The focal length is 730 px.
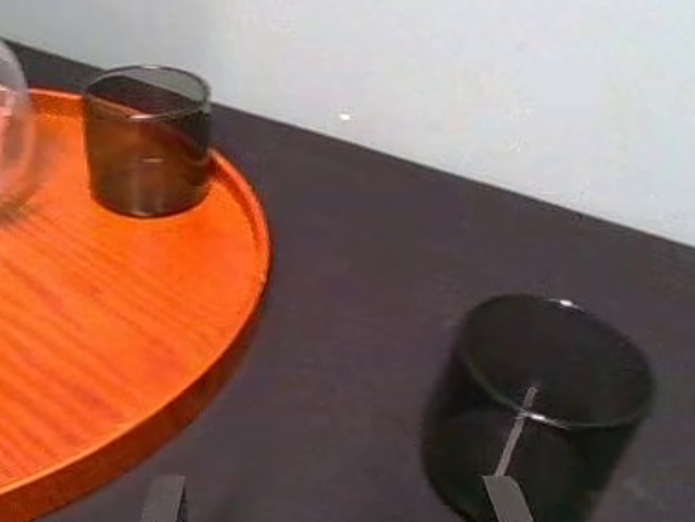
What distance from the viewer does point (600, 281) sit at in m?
0.389

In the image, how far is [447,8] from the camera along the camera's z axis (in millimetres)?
438

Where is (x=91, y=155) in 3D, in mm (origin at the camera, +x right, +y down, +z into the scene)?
(-135, -55, 375)

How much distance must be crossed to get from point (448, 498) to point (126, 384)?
0.131 metres

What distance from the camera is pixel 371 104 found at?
1.597 ft

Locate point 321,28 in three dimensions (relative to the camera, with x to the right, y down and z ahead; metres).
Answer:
(-0.017, -0.151, 0.476)

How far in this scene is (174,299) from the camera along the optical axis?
32.9cm

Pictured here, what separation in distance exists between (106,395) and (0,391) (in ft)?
0.132

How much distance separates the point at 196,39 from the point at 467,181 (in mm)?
220

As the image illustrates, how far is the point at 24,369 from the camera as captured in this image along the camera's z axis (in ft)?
0.925

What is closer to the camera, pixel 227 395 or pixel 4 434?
pixel 4 434

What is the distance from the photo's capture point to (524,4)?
0.419 m

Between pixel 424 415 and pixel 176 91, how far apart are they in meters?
0.223

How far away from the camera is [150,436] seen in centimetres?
25.3

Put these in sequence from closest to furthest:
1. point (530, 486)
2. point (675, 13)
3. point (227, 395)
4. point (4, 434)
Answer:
1. point (530, 486)
2. point (4, 434)
3. point (227, 395)
4. point (675, 13)

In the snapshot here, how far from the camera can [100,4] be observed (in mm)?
540

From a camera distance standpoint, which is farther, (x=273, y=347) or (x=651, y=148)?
(x=651, y=148)
